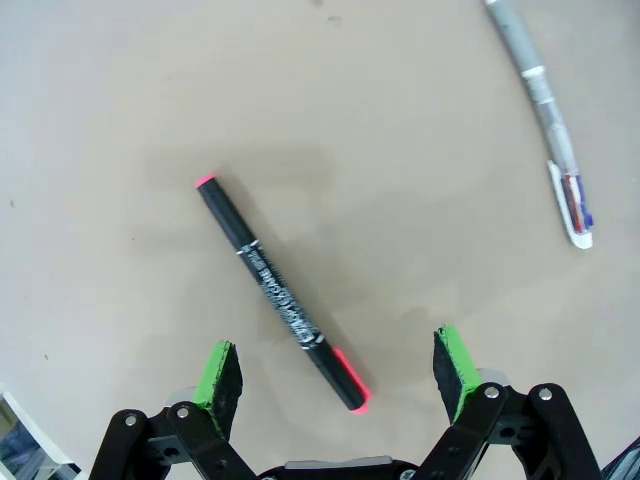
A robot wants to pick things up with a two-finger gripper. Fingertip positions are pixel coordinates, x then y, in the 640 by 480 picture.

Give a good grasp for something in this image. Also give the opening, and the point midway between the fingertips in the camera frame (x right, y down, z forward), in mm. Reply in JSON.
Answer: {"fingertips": [[262, 323], [322, 288]], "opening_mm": 32, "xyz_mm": [-12, 27, 160]}

